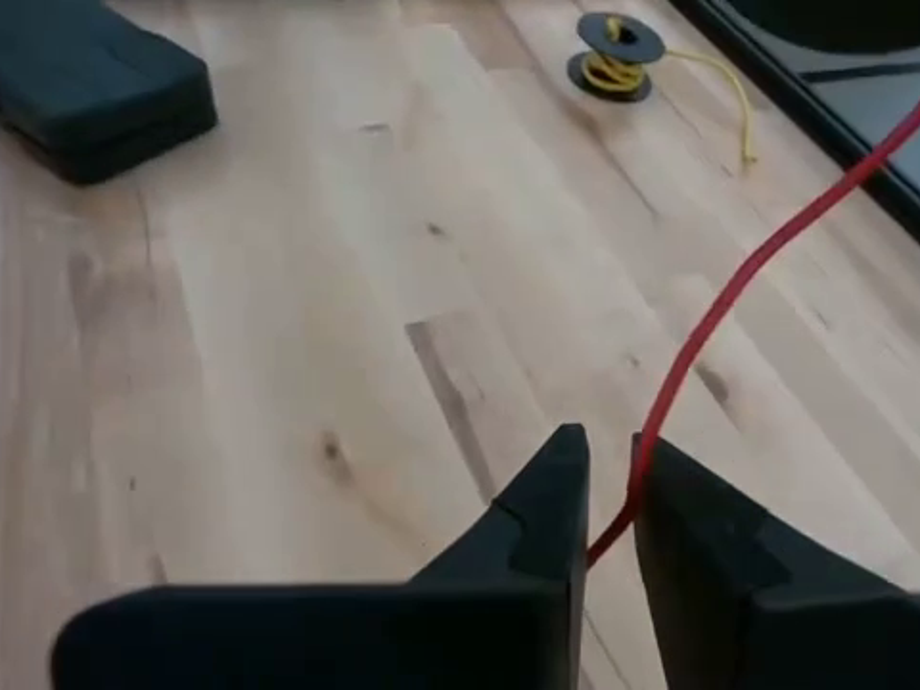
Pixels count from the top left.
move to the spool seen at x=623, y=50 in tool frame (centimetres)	right by 4.0, then up by 10.0, then forward by 40.0
